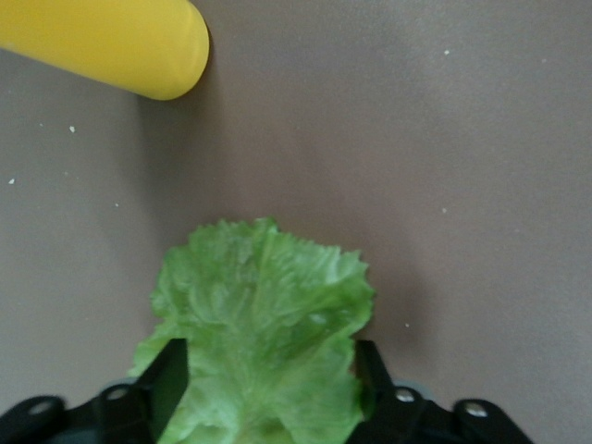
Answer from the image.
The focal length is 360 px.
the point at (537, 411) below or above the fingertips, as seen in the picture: below
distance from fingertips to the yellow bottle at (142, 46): 13.6 cm
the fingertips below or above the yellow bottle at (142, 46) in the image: below
